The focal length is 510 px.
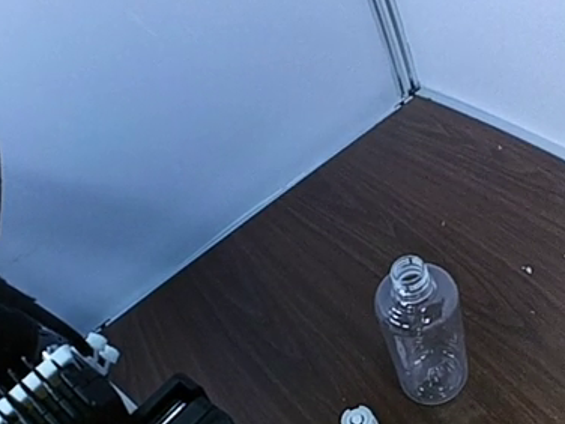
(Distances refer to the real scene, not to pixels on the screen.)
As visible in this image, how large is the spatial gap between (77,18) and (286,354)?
469mm

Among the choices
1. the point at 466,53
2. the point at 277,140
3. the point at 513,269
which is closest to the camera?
the point at 513,269

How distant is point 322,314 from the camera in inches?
22.80

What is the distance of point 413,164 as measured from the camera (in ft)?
2.308

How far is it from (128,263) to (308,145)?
0.341m

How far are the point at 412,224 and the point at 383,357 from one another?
18.5 cm

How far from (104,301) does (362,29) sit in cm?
59.2

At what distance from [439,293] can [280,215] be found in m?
0.384

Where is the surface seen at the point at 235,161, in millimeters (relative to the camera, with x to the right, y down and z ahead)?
(-70, -75, 761)

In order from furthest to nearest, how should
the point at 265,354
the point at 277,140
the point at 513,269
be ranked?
the point at 277,140 → the point at 265,354 → the point at 513,269

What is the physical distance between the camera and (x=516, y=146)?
0.653m

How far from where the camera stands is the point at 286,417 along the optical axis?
498 mm

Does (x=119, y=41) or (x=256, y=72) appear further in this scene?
(x=256, y=72)

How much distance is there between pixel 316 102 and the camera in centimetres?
79.7

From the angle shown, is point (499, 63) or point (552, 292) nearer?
point (552, 292)

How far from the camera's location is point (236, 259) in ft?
2.292

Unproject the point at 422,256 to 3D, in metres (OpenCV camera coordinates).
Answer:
(0.166, 0.050, 0.585)

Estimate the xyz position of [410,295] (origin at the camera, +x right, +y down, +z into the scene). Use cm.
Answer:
(9.5, 6.0, 36.5)

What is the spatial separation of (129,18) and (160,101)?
12.1 centimetres

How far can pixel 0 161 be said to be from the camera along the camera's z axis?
57.1cm

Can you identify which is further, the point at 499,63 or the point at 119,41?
the point at 499,63

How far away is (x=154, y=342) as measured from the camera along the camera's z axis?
0.642 m

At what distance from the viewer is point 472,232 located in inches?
22.92
